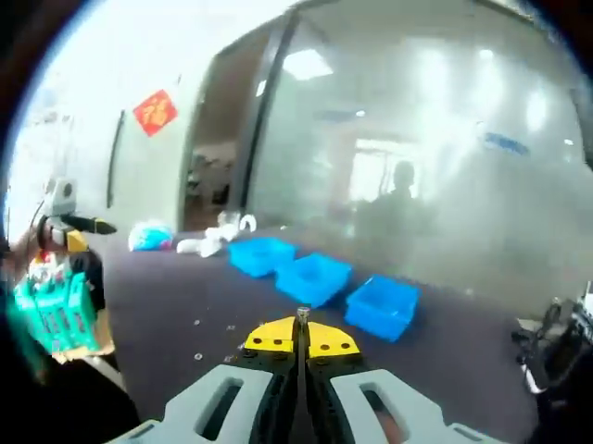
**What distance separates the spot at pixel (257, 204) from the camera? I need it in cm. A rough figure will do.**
It's 94 centimetres away.

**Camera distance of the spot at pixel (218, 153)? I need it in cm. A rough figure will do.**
It's roughly 130 centimetres from the lens.

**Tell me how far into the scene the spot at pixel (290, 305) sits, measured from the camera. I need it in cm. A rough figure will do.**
The camera is 36 centimetres from the spot at pixel (290, 305).

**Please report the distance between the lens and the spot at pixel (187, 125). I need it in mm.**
The spot at pixel (187, 125) sits about 1290 millimetres away.

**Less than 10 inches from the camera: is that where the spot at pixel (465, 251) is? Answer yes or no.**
no

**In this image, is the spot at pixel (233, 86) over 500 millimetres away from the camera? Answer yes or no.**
yes

